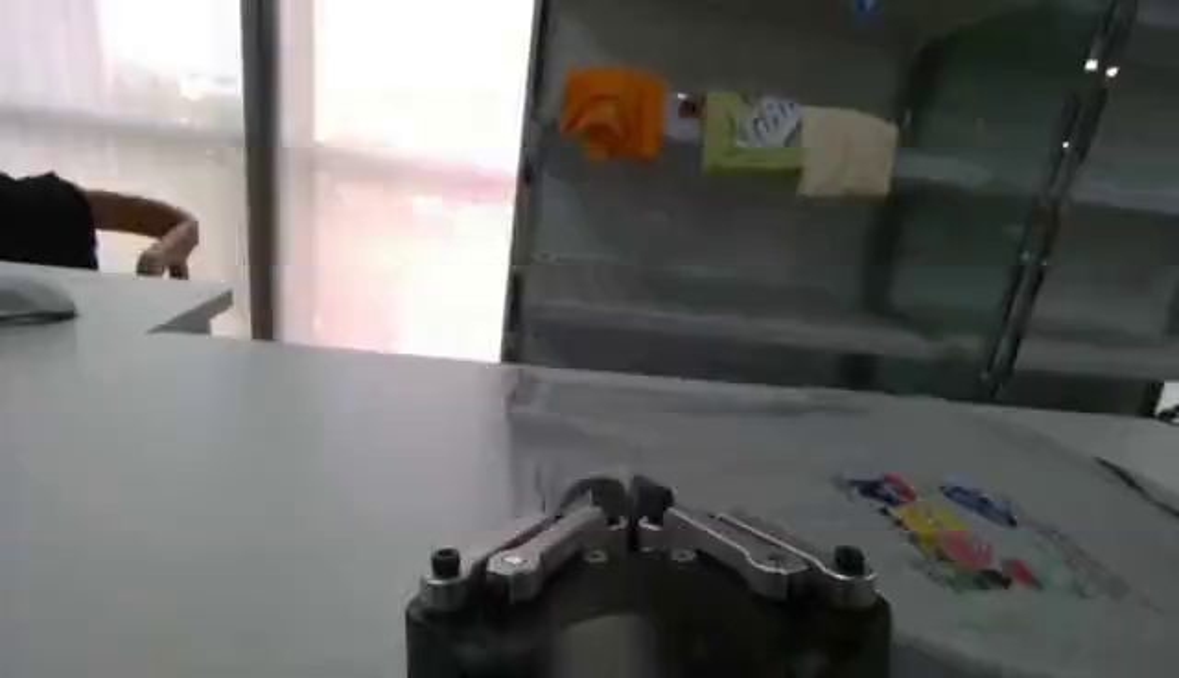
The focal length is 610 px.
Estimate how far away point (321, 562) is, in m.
0.319
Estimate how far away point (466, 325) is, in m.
1.739
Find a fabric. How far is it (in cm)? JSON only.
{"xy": [46, 222], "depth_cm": 136.6}
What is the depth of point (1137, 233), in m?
1.682
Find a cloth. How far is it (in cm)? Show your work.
Position in the image: (612, 107)
Edges: (560, 114), (662, 114)
Apparent span = 662 - 560 = 102 px
Actual span ≈ 18.1 cm
Distance = focal length × actual span / apparent span = 610 × 18.1 / 102 = 108.2 cm
